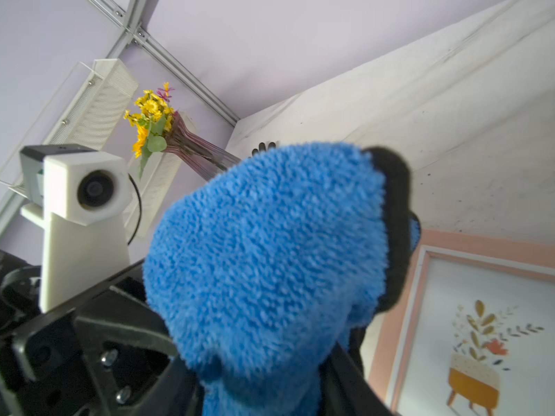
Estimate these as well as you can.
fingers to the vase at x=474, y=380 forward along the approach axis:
53mm
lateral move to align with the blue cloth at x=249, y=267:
Left: 3mm
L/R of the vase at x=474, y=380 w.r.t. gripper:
Right
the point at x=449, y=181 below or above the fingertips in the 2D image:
Above
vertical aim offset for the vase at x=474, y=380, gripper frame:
Down: 123mm
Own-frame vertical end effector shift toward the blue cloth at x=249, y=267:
Up
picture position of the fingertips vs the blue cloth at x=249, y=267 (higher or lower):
Lower
